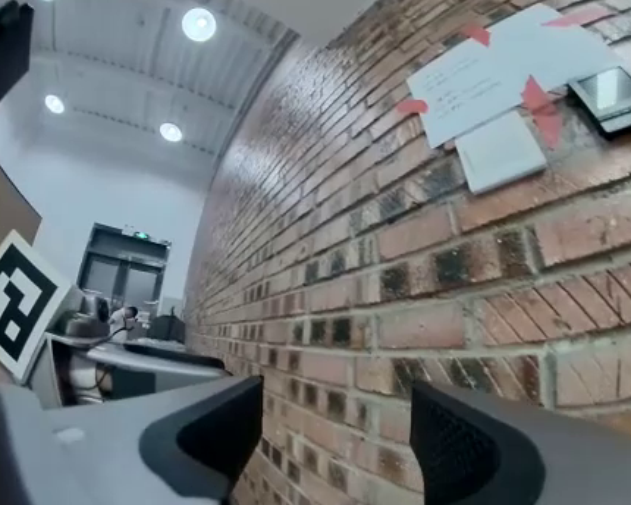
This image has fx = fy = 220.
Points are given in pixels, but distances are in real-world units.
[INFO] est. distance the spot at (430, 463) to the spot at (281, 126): 1.191 metres
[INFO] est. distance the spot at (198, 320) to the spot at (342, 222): 1.706 metres
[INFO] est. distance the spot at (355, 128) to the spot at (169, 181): 6.000 metres
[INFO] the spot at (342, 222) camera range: 0.405 metres
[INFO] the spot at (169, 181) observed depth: 4.947 metres
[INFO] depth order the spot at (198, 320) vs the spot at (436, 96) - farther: The spot at (198, 320)
